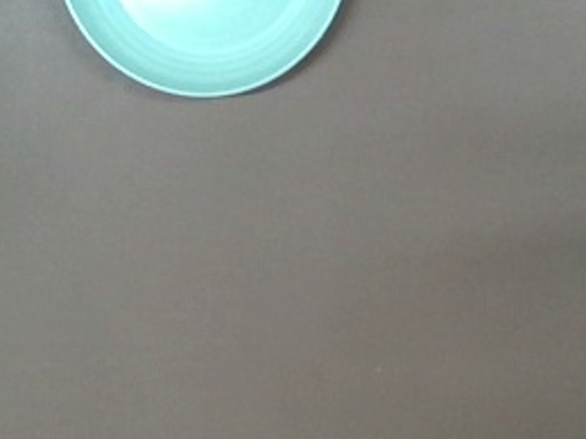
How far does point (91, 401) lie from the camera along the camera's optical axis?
0.67m

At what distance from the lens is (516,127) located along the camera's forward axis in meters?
0.62

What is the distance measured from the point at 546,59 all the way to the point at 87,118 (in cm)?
32.9

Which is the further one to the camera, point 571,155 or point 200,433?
point 200,433

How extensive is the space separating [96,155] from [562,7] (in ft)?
1.14

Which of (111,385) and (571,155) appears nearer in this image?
(571,155)

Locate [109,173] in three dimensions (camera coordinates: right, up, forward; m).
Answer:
(-0.133, 0.034, 0.638)

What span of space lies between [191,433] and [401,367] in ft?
0.55

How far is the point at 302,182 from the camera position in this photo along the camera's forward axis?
635mm

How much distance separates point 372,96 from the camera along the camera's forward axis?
62.1 centimetres

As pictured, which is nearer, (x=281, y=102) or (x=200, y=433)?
(x=281, y=102)

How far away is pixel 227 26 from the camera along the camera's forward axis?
0.61 m

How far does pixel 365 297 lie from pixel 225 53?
0.20 metres

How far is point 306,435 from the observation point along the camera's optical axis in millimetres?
674

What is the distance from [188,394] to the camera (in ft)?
2.20

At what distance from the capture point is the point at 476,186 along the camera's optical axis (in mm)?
632

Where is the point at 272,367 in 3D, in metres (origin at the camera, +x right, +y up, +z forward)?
(-0.015, -0.111, 0.664)

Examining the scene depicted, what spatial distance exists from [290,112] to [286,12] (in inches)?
2.76

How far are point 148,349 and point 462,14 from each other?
0.34 m

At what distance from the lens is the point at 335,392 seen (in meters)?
0.67

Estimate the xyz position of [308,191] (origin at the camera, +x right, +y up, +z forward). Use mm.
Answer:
(12, 21, 636)
